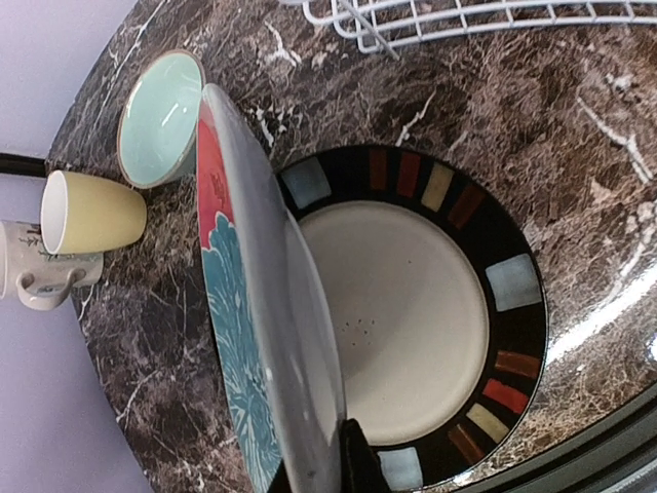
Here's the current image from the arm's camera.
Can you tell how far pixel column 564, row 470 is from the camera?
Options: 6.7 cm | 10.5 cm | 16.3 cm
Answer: 16.3 cm
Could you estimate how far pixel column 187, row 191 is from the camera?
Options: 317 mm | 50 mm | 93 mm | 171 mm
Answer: 317 mm
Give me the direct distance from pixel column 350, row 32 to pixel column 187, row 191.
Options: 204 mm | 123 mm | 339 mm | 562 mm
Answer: 204 mm
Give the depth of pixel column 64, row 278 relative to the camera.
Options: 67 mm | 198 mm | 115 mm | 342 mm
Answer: 342 mm
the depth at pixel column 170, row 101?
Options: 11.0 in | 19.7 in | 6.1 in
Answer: 11.0 in
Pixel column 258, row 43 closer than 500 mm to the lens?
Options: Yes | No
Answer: Yes
